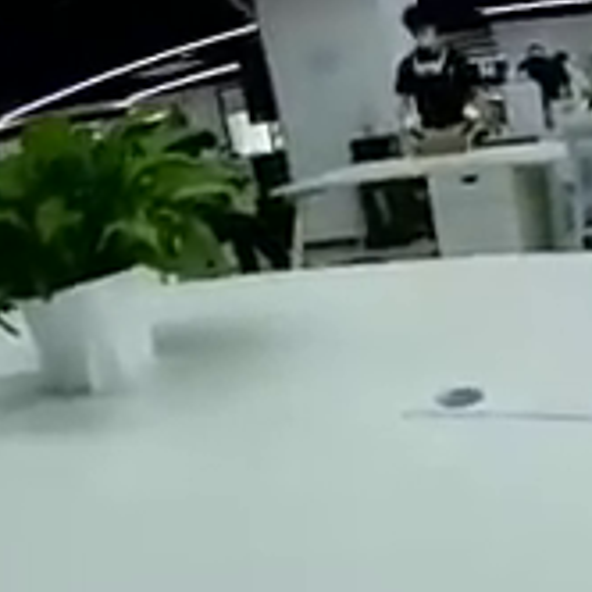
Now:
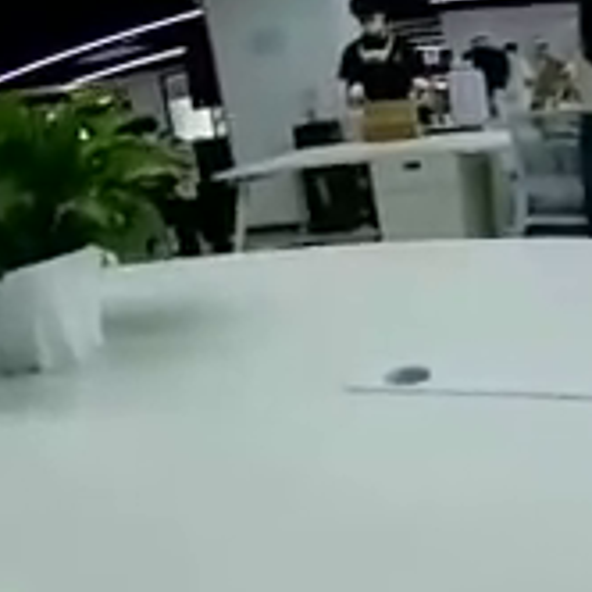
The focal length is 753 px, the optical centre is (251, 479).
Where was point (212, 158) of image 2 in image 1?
[270, 173]
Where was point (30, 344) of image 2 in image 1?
[80, 364]
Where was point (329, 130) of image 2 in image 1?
[386, 144]
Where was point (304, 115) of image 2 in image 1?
[361, 130]
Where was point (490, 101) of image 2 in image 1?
[546, 112]
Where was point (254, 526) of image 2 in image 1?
[297, 555]
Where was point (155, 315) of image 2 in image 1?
[206, 336]
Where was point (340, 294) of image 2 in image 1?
[393, 312]
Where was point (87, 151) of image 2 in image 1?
[134, 170]
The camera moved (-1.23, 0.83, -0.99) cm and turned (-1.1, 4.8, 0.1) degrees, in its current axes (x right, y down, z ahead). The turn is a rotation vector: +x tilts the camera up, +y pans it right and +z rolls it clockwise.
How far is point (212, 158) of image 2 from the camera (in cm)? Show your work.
Match in image 1: (270, 173)
Lens distortion: too large to triangulate
Depth by eye ≈ 533.0 cm
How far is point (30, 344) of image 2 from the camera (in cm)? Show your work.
Match in image 1: (80, 364)
Lens distortion: too large to triangulate
Depth by eye ≈ 83.6 cm
